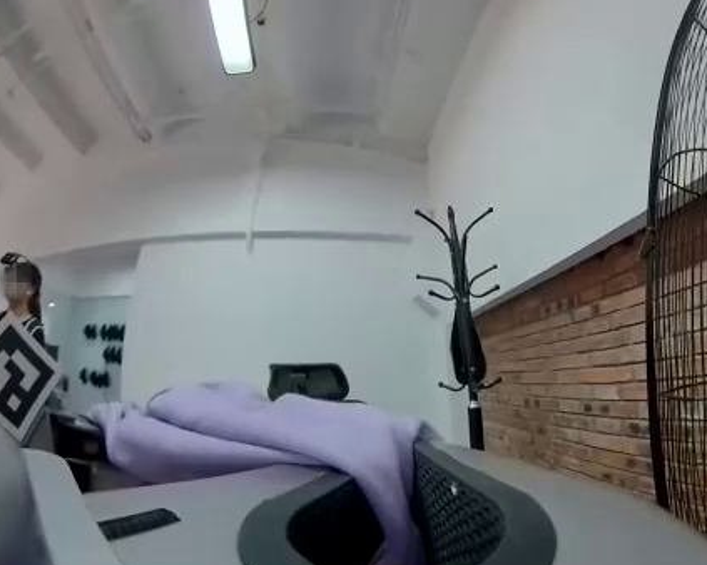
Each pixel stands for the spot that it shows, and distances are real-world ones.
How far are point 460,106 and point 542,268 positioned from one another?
1376 mm

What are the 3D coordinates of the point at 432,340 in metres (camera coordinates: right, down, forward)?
(0.548, 0.402, 1.674)

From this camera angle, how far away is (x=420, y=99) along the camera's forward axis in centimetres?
180.2

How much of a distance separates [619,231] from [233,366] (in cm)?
203.1

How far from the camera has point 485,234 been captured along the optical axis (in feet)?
3.879

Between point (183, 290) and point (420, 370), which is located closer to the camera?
point (420, 370)

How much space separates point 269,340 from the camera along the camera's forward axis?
65.31 inches

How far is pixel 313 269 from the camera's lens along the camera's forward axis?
6.037ft

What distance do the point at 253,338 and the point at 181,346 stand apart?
55.3 centimetres

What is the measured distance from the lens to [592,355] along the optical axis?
0.601 m

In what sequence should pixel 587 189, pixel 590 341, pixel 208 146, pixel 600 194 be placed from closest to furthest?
pixel 600 194 → pixel 587 189 → pixel 590 341 → pixel 208 146

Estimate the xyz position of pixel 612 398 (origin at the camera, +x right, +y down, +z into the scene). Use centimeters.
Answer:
(80.7, 34.6, 48.4)

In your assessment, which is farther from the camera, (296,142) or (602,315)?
(296,142)

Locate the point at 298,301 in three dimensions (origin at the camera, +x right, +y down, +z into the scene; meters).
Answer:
(-0.383, 0.128, 1.756)

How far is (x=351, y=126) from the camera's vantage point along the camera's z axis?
7.032 feet

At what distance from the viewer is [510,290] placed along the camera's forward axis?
95.5cm

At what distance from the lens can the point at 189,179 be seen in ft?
6.841

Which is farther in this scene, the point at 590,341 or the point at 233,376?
the point at 233,376

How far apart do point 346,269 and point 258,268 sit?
64.4 cm

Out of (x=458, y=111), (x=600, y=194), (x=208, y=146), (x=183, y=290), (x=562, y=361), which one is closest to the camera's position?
(x=600, y=194)

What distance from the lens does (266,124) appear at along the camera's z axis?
2167mm

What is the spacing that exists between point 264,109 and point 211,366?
82.29 inches

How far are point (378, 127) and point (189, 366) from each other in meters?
2.412
